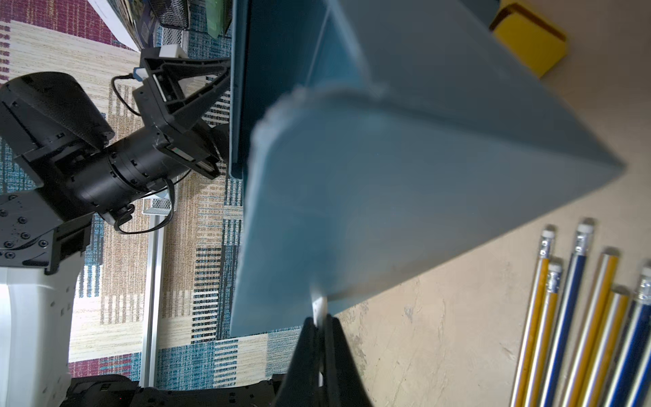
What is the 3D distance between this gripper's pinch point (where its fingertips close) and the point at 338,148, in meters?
0.083

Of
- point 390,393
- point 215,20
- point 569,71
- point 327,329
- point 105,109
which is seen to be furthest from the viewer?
point 105,109

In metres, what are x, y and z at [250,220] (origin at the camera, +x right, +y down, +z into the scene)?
(-0.015, 0.004, 0.047)

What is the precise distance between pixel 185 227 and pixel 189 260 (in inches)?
3.27

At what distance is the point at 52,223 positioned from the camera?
0.685 ft

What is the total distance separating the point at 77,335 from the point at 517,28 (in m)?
0.875

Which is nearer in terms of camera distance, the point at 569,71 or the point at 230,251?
the point at 569,71

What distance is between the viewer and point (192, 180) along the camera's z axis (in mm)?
592

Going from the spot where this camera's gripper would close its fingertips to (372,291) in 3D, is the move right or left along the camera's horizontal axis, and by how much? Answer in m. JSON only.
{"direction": "right", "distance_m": 0.022}

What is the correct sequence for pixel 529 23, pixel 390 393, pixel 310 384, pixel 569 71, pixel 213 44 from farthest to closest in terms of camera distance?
pixel 213 44
pixel 390 393
pixel 569 71
pixel 529 23
pixel 310 384

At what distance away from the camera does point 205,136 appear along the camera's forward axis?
25.0cm

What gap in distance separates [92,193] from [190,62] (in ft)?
0.528

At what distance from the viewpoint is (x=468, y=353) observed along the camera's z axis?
224 mm

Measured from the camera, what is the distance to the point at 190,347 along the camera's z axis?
0.618 m

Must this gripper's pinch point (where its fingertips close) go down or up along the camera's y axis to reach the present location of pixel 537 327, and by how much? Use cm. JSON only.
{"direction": "down", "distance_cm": 4.0}

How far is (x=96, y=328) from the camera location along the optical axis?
538 mm

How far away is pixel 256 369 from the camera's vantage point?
69.0 cm

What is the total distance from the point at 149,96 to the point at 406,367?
0.404 meters

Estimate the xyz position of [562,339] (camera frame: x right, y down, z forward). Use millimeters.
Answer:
(170, 91, 161)

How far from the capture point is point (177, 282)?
0.595 m

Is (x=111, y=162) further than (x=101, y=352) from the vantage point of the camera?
No

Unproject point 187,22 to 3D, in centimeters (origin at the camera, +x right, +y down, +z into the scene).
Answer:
(-27.2, -33.9, 46.4)

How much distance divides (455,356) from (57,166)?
0.435m

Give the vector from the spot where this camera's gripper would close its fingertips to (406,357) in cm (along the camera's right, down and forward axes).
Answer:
(11.1, 14.1, 20.5)

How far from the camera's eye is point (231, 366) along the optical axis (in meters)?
0.661

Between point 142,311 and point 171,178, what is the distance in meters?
0.510

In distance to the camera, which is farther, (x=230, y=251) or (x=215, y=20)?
(x=230, y=251)
